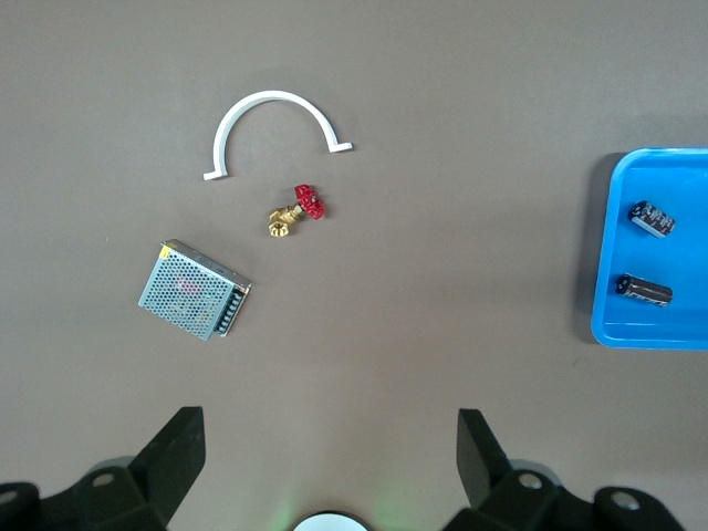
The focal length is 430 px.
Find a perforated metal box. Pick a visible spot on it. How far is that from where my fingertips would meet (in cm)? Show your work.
Where the fingertips would meet: pixel (330, 432), depth ≈ 16.4 cm
Perforated metal box: pixel (193, 292), depth ≈ 59.5 cm
Forward = object depth - fingertip depth = 59.5 - 16.4 = 43.1 cm
Right of the fingertips ≈ -21.9 cm
Down from the fingertips ≈ -3.1 cm
Distance = sqrt(forward^2 + right^2 + down^2) = sqrt(43.1^2 + (-21.9)^2 + (-3.1)^2) = 48.4 cm
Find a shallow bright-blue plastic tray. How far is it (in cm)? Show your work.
Location: (665, 177)
Opposite edges: (649, 148), (649, 347)
Span in pixels = 347 - 148 = 199 px
Physical span ≈ 26.6 cm
Depth = focal length * physical span / span in pixels = 430 * 26.6 / 199 = 57.5 cm
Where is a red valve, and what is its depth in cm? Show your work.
Location: (308, 199)
Opposite edges: (298, 186), (321, 217)
Span in pixels = sqrt((321 - 298)^2 + (217 - 186)^2) = 39 px
Physical span ≈ 5.0 cm
Depth = focal length * physical span / span in pixels = 430 * 5.0 / 39 = 55.1 cm
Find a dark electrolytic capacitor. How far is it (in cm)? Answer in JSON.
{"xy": [631, 287], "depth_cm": 56.5}
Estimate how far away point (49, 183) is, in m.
0.604
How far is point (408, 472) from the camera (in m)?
0.682
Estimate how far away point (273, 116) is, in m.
0.567
